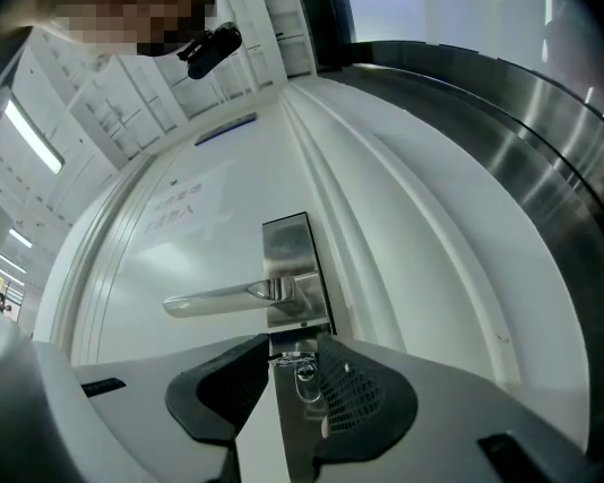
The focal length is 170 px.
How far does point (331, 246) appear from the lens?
0.663ft

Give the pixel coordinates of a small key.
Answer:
[298,359]

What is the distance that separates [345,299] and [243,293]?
0.100 metres

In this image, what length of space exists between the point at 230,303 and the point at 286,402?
0.357 feet

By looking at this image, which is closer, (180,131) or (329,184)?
(329,184)

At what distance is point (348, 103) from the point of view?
454 millimetres

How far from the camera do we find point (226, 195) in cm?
33.8

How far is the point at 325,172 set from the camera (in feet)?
0.837

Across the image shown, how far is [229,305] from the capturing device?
132 mm

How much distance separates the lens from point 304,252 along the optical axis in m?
0.211

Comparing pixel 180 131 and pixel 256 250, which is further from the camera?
pixel 180 131

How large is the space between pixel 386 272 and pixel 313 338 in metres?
0.093

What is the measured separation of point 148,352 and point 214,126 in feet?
3.191

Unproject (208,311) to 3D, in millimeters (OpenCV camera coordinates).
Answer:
(-85, 64, 135)

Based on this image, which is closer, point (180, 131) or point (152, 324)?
point (152, 324)

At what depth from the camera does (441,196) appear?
19.2 centimetres

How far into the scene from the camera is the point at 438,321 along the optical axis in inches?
4.36

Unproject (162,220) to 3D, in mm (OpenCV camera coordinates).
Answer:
(-350, -59, 350)
